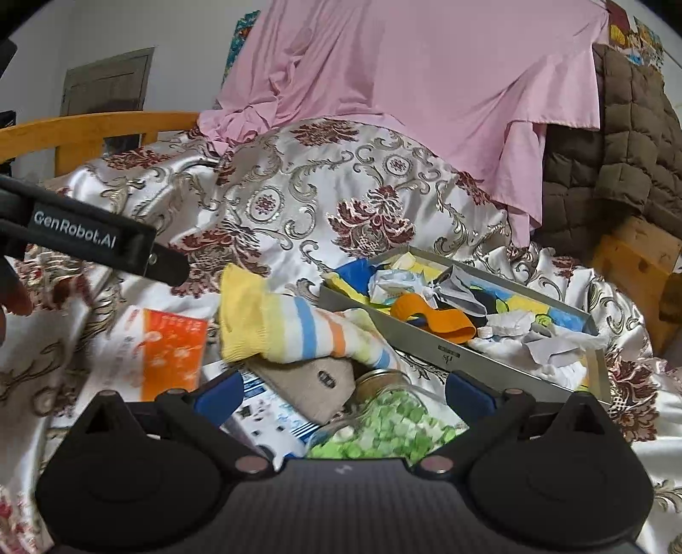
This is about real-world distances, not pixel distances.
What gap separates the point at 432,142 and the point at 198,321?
907 millimetres

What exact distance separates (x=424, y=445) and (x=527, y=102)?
0.833 metres

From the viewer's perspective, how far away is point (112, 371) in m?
0.164

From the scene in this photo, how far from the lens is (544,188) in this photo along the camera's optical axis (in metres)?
0.631

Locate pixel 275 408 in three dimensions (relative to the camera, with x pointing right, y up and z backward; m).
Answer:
(-0.051, -0.081, -0.215)

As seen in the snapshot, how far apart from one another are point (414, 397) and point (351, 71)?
3.506 feet

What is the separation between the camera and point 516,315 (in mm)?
336

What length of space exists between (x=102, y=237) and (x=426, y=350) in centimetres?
28.7

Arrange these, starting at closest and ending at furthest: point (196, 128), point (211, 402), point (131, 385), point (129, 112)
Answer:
point (211, 402), point (131, 385), point (129, 112), point (196, 128)

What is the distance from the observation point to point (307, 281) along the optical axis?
1.390 feet

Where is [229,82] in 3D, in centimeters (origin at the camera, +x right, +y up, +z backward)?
(-43.3, 79.8, -92.2)

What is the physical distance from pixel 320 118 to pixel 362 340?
0.733 m

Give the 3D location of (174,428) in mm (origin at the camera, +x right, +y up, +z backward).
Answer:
(-45, -35, -70)

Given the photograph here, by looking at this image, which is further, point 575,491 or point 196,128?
point 196,128

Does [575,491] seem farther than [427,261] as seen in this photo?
No

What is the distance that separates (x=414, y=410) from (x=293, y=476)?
6.87 inches

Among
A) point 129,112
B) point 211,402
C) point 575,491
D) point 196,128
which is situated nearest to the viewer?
point 575,491

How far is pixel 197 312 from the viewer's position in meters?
0.315

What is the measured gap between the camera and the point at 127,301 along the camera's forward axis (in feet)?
0.906

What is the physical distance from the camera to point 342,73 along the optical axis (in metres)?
0.893

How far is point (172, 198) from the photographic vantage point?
0.378m

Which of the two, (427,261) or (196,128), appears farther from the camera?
(196,128)

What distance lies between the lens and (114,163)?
382mm
